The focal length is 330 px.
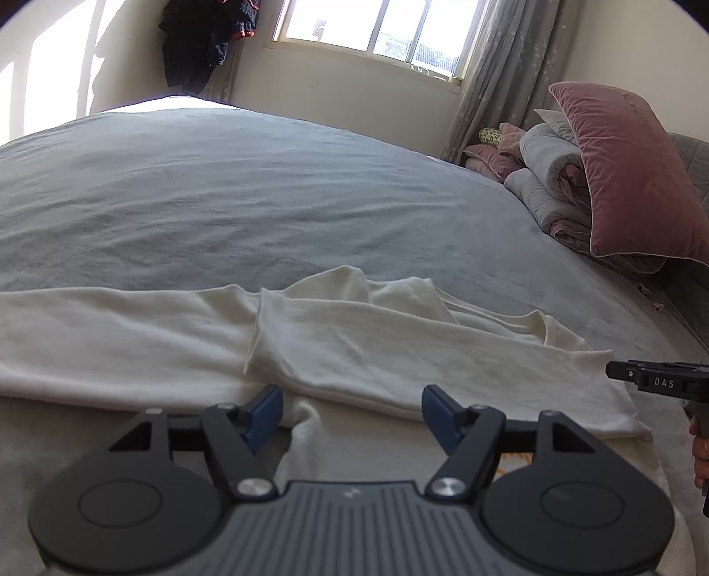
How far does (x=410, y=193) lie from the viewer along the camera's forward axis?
0.626 meters

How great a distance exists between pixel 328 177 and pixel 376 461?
512 millimetres

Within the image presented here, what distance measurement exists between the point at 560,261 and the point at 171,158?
30.27 inches

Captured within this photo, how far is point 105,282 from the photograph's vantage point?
20.4 cm

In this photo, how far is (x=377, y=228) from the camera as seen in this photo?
1.378ft

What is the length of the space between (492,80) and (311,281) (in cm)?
226.4

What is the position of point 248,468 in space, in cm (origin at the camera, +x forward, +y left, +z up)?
(6.6, 2.3, -3.5)

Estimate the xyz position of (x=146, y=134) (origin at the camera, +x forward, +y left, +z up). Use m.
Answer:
(0.588, 0.484, 0.418)

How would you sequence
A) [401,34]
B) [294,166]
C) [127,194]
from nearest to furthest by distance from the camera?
[127,194]
[294,166]
[401,34]

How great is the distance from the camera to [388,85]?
6.276 ft

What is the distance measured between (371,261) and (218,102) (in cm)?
235.9

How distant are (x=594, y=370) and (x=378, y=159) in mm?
737

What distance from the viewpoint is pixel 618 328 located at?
41.8 cm

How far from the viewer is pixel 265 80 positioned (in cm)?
190.5

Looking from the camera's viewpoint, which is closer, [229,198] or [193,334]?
[193,334]

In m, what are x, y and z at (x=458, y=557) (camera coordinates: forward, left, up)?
(0.041, -0.017, -0.040)

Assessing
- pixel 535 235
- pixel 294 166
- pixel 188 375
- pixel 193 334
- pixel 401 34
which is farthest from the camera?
pixel 401 34

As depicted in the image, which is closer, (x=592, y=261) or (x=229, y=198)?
(x=229, y=198)

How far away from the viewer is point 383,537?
47 mm

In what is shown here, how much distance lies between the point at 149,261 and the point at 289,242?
0.456 ft

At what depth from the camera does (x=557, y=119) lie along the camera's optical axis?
2.834 feet

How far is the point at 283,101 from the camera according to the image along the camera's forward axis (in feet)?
6.549

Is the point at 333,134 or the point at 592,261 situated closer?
the point at 592,261
